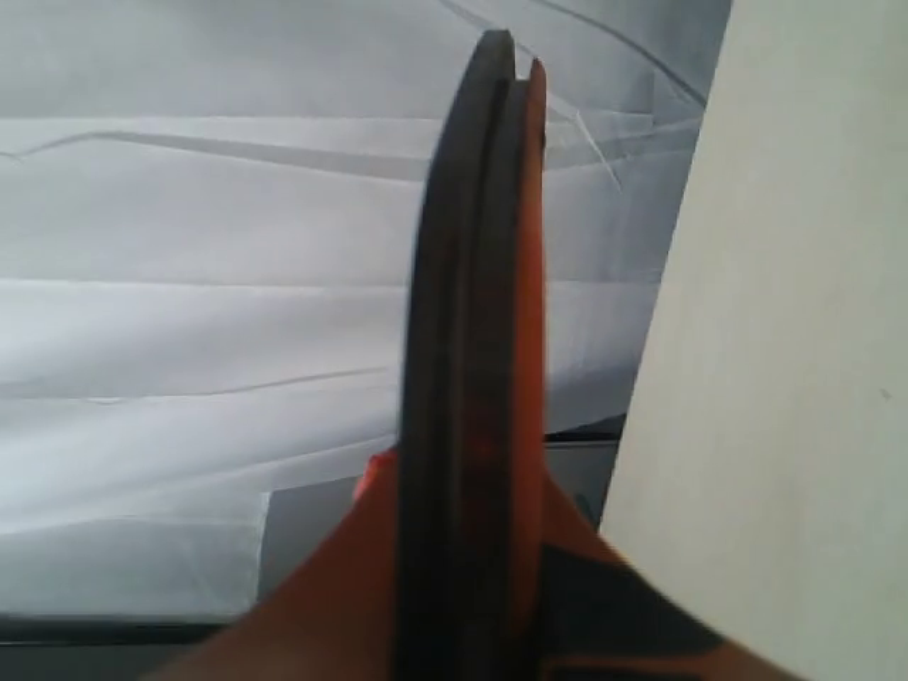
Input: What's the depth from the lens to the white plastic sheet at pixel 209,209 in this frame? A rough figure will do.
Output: 58 cm.
